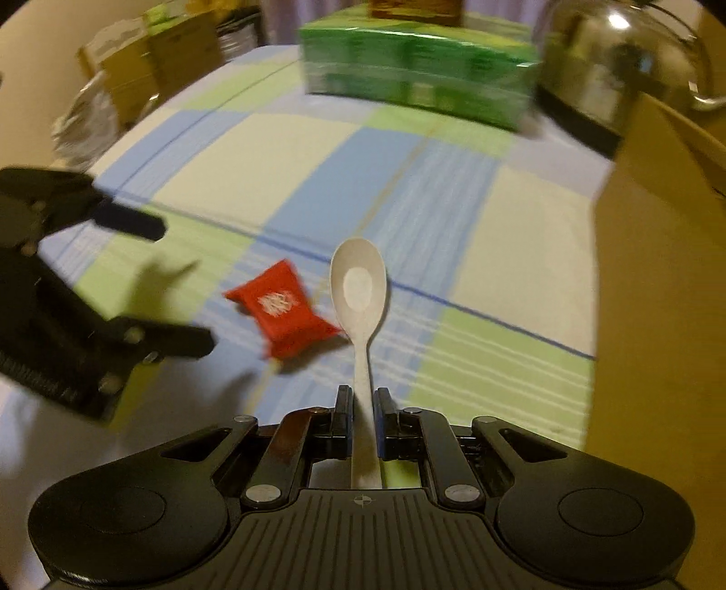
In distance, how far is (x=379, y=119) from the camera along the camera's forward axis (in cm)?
31.9

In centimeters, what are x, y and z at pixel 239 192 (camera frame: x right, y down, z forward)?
(-10.5, -10.7, 26.8)

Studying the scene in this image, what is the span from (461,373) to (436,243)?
0.310ft

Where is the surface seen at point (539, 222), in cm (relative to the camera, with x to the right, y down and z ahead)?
(14.3, -7.5, 23.9)

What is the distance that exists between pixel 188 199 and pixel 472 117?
0.30 metres

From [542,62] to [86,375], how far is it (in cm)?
51.7

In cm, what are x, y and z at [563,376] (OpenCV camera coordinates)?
(12.2, 3.6, 17.7)

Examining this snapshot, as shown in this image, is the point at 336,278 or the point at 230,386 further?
the point at 336,278

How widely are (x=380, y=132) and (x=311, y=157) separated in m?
0.08

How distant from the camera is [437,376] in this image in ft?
0.60

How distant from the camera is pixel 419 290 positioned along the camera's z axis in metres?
0.21

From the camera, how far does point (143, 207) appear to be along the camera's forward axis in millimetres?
271

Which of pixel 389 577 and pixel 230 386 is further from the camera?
pixel 230 386

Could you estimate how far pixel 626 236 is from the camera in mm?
165

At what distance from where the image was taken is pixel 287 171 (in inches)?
10.98

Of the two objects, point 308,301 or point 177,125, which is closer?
point 308,301

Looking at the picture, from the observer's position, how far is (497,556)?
0.128ft

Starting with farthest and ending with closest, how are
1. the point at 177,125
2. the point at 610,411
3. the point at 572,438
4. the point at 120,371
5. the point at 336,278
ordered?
the point at 177,125 → the point at 336,278 → the point at 572,438 → the point at 610,411 → the point at 120,371

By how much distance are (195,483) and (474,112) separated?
0.39 m

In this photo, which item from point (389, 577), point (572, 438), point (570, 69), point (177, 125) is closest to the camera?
point (389, 577)

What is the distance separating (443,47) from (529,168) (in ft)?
0.49

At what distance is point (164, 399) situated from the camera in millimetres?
178

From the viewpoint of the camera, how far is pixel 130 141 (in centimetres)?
35.1
